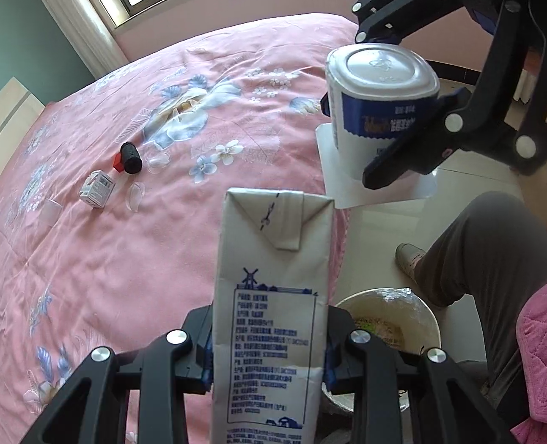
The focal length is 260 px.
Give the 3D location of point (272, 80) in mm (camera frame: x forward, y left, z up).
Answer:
(420, 2, 256)

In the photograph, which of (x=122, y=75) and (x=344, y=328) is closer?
(x=344, y=328)

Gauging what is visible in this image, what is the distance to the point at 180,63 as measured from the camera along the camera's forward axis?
1.977 ft

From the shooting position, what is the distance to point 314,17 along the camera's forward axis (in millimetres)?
550

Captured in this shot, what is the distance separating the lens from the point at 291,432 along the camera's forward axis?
0.06 meters

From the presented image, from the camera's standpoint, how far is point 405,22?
0.287 ft

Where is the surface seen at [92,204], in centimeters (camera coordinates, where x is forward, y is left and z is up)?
(38.1, 32.2, 3.1)

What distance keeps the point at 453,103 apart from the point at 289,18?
75.3cm

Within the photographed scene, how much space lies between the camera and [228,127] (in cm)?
37.5

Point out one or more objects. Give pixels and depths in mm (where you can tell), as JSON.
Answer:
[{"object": "black cylinder", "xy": [131, 157], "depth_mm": 374}, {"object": "small white box", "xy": [98, 188], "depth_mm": 376}, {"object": "pink floral bed", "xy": [98, 239], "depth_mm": 356}, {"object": "white milk carton", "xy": [273, 324], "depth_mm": 76}, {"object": "white trash bin", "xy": [390, 315]}]

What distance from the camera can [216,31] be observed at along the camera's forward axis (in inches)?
26.22

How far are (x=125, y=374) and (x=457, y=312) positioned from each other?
2.757ft

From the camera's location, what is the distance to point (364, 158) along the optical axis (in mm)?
103

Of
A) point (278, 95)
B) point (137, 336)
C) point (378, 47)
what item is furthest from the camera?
point (278, 95)

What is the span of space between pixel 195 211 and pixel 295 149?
0.15 m

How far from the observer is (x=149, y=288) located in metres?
0.27

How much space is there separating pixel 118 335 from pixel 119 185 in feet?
0.87

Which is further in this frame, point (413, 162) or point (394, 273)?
point (394, 273)
